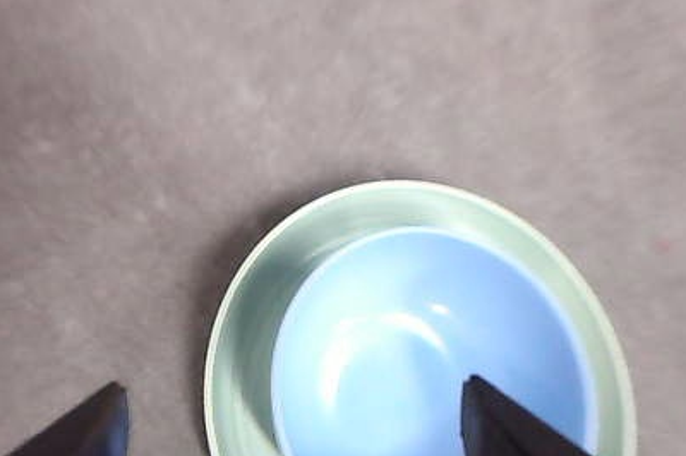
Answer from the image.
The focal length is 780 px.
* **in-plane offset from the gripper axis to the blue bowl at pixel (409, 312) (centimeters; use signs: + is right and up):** [5, -10]
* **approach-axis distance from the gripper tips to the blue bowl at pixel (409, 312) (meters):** 0.23
